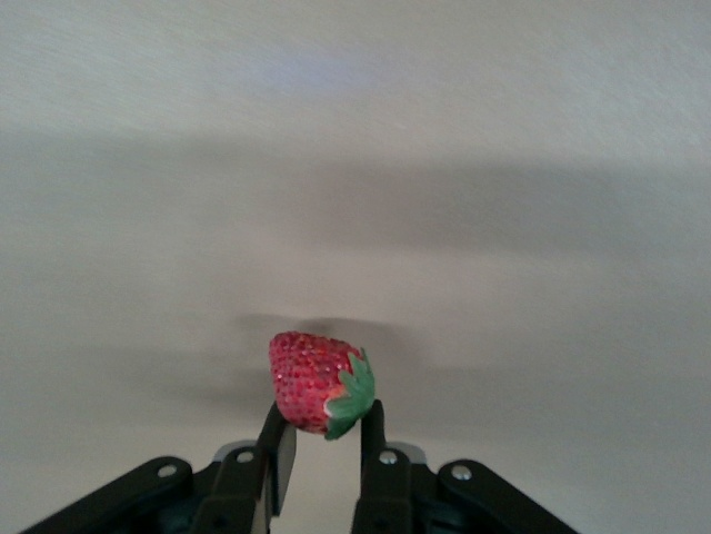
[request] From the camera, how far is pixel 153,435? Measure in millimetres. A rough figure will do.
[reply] Estimated at 187 millimetres.
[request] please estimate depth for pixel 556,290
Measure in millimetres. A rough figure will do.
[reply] 167 millimetres, roughly.
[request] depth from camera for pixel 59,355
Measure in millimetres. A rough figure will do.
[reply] 175 millimetres.
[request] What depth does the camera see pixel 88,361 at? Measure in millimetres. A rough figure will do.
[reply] 176 millimetres, roughly.
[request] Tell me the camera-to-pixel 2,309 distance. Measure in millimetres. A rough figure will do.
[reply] Estimated at 169 millimetres.
